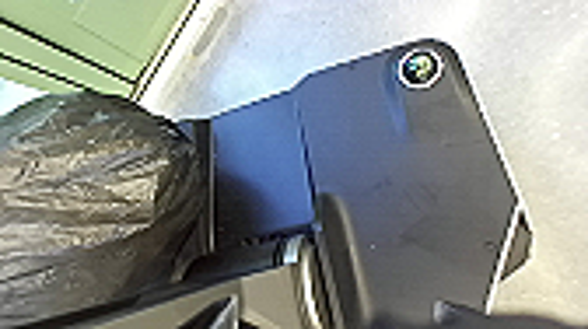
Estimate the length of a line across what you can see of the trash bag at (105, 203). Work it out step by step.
Physical span ≈ 22.2 cm
Edge pixels: (105, 96), (105, 299)
Span in the image = 299 - 96 = 203 px
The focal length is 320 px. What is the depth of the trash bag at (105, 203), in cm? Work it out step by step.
Depth = focal length · physical span / span in the image = 320 · 22.2 / 203 = 35.0 cm
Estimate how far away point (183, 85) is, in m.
0.954
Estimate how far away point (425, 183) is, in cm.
40.5
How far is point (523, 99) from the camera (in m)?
0.628
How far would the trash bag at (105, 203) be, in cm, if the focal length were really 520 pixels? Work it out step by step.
Depth = focal length · physical span / span in the image = 520 · 22.2 / 203 = 56.9 cm
